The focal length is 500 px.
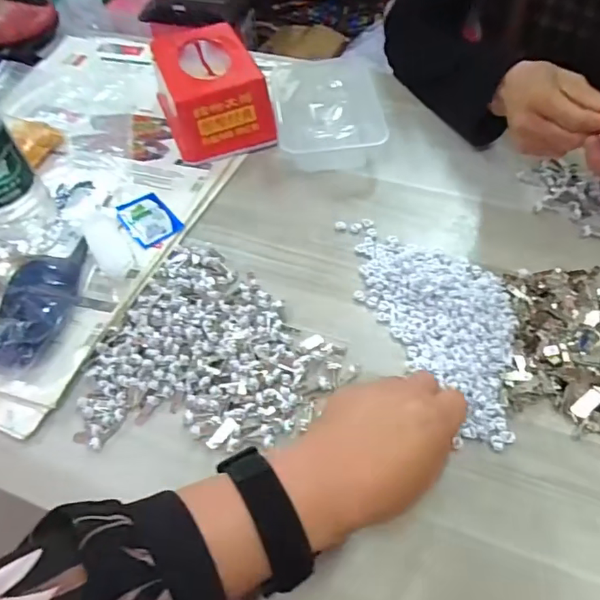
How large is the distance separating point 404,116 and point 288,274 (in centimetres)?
25.7

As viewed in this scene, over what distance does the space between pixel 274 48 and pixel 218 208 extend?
4.438 feet

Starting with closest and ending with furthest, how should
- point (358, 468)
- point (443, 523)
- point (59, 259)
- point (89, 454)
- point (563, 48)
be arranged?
point (358, 468)
point (443, 523)
point (89, 454)
point (59, 259)
point (563, 48)

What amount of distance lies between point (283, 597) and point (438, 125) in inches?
19.29

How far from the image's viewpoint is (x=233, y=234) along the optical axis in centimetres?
48.7

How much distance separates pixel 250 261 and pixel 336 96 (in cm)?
24.3

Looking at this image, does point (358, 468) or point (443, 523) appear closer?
point (358, 468)

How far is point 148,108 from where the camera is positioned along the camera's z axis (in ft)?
1.975

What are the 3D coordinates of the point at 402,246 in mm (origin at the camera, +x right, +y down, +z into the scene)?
(94, -49, 463)

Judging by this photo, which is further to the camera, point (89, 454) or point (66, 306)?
point (66, 306)

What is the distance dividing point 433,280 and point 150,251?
0.255 m

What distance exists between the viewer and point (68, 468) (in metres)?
0.356

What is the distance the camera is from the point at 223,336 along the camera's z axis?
40.7 centimetres

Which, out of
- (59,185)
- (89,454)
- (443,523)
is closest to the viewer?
(443,523)

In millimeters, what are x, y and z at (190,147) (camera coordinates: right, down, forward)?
(-115, -161, 531)

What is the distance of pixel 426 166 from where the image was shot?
0.543 metres

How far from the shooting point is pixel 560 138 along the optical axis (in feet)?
1.396

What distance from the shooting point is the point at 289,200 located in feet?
1.696

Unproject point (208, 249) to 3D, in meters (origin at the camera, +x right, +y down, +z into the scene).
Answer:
(-0.085, -0.047, 0.472)

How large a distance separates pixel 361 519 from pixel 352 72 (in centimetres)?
52.0

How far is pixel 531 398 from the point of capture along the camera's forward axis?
37.0cm

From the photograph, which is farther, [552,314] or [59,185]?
[59,185]

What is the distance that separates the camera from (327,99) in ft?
1.893
